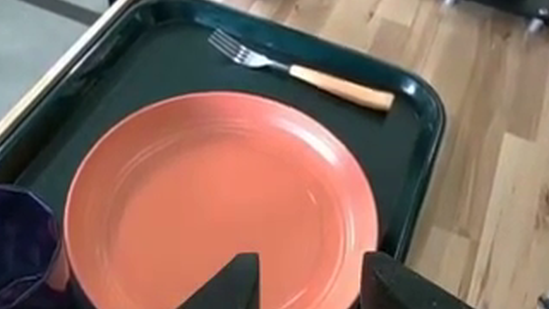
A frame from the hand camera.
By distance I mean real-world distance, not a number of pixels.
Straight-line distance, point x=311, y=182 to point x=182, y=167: 11.7 centimeters.
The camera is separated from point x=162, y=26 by 62.5 centimeters.
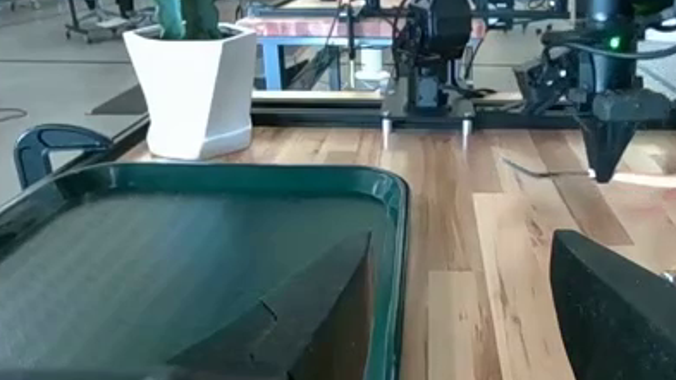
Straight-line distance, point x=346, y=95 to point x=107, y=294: 51.4 centimeters.
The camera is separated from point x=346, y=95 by 86.4 centimeters.
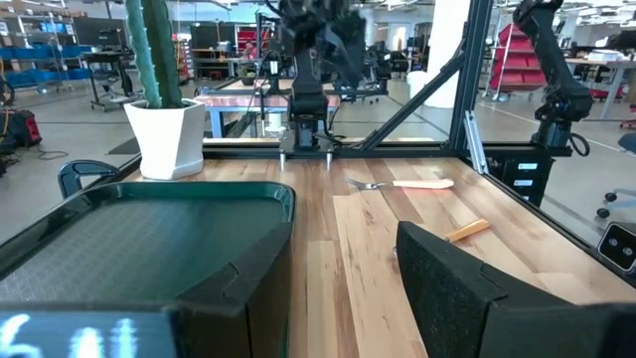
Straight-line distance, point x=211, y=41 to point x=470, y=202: 458.4 centimeters.
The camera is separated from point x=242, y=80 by 203.3 centimeters.
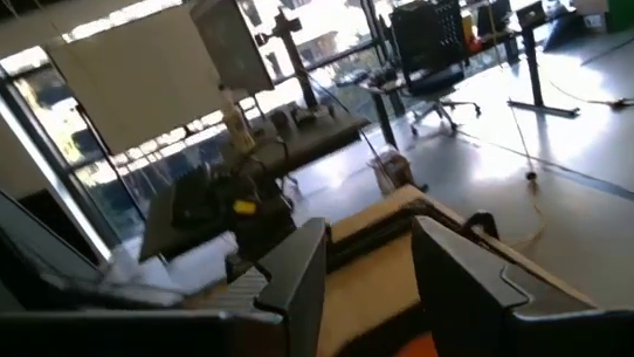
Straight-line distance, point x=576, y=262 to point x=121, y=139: 322.2 centimeters.
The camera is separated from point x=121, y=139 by 315.5 centimeters.
